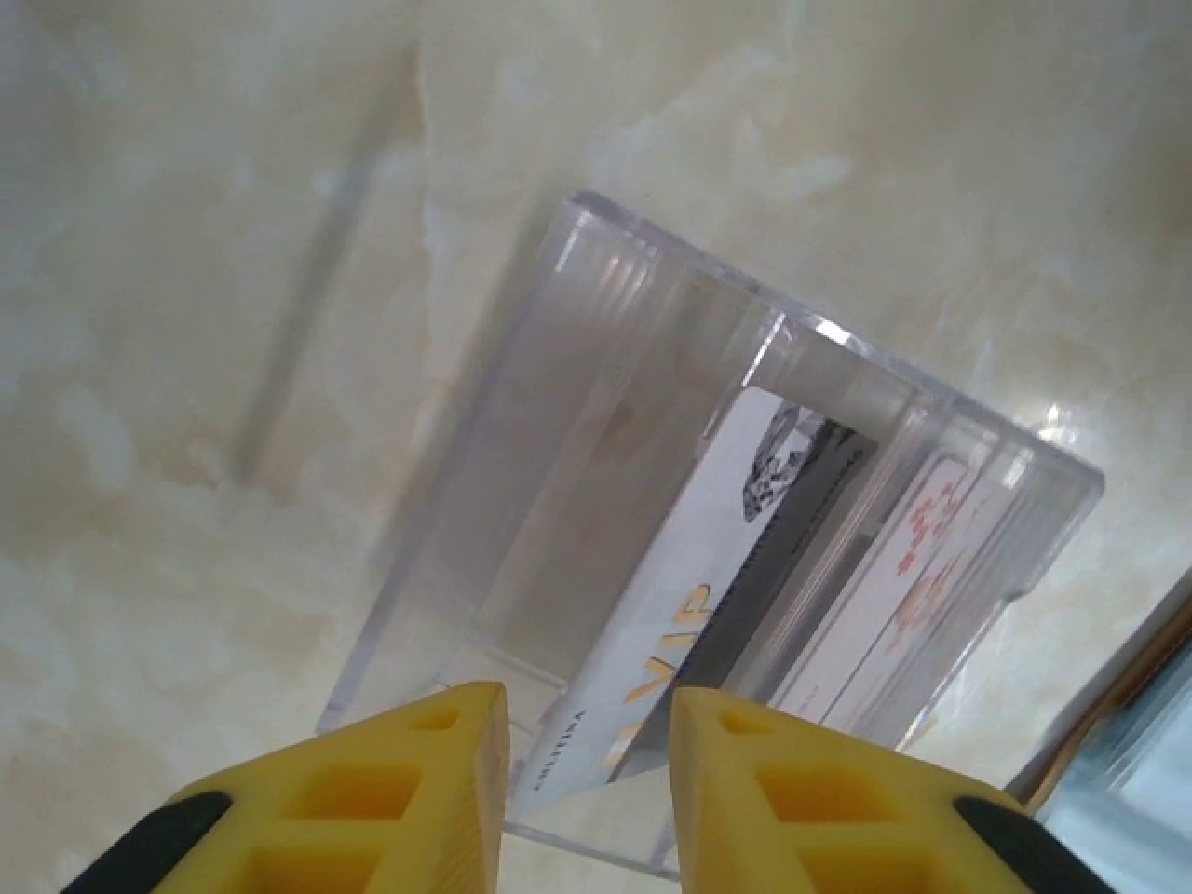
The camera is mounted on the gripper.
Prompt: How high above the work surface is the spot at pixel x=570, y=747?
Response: 0.053 m

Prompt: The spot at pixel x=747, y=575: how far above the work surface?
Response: 0.037 m

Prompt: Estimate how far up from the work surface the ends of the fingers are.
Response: 0.083 m

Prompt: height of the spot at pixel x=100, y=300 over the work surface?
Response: 0.000 m

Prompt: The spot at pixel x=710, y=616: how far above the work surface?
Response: 0.040 m

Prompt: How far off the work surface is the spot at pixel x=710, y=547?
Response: 0.049 m

